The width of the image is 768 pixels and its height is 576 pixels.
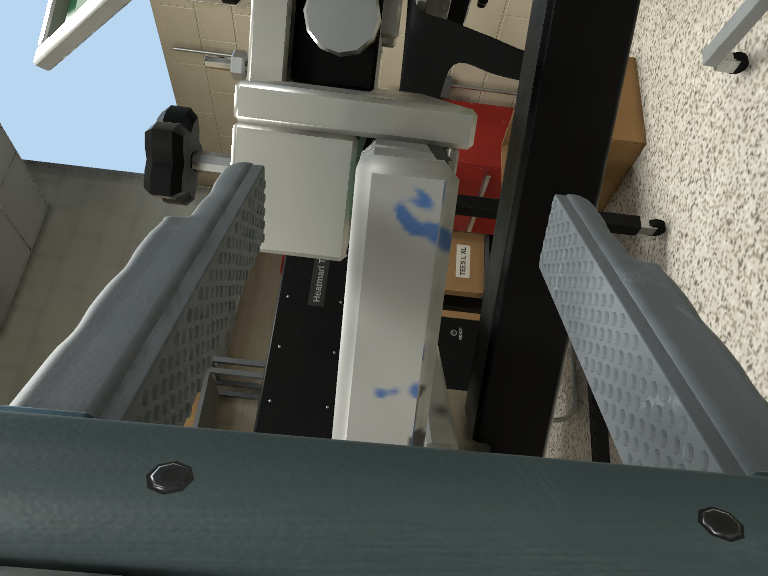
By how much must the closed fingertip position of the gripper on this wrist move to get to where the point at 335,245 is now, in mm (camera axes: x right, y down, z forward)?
(-26, 4, 67)

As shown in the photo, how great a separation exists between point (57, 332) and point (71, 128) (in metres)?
1.400

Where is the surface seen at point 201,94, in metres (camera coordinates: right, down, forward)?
(-1.129, -1.197, 4.262)

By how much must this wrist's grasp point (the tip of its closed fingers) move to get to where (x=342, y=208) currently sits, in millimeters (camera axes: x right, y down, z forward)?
(-23, -10, 63)

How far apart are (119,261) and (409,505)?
16.535ft

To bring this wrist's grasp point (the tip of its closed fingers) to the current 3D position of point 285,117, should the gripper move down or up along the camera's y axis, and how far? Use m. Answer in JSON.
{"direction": "up", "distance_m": 0.043}

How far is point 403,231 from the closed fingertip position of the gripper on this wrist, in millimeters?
6

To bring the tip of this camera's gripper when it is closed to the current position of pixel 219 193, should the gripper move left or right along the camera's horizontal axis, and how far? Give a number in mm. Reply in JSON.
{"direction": "left", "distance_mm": 48}

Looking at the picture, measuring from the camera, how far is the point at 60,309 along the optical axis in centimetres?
455.8

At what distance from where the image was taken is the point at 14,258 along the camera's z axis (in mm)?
4518

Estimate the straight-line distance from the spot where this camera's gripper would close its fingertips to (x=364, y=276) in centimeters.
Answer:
2.4

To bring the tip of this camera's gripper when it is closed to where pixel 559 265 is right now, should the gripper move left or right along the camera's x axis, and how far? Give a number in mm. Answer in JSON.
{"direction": "right", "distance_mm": 42}

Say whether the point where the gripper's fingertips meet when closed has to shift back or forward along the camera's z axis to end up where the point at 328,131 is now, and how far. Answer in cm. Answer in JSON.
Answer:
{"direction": "forward", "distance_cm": 5.6}

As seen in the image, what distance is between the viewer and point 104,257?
15.642 feet

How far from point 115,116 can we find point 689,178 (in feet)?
12.253

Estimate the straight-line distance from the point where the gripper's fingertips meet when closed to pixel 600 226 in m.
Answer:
0.057

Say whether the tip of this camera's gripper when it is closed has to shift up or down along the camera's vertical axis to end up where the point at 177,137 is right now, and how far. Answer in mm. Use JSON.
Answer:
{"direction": "up", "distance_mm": 45}

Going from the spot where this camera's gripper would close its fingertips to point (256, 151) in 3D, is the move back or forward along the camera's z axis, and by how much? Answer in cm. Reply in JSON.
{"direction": "forward", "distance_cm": 5.6}

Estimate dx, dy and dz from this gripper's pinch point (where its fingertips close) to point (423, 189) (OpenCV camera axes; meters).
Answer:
(0.005, -0.008, 0.001)

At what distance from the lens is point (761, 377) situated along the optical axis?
1.652 meters
